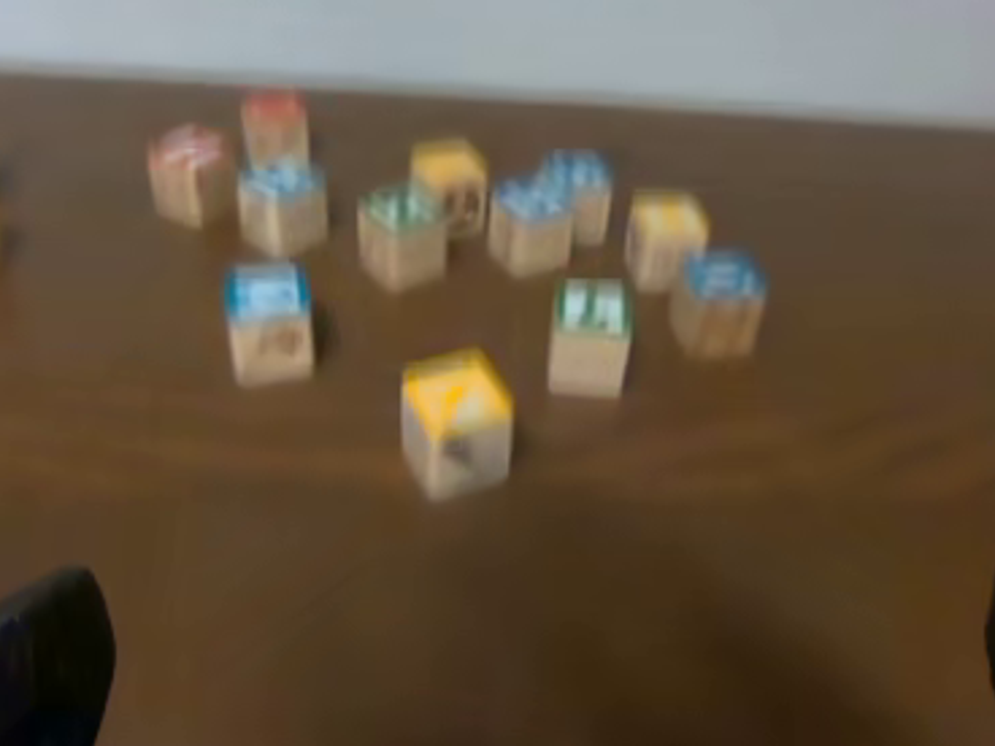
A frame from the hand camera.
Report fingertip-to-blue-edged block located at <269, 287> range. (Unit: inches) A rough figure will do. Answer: It's 11 inches.
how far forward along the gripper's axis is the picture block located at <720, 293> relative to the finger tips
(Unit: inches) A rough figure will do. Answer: 10 inches in the pointing direction.
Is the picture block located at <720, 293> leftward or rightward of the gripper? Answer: Confirmed: right.
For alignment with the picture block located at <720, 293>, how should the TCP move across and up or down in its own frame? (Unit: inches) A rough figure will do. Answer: You'd move 3 inches right and 3 inches down.
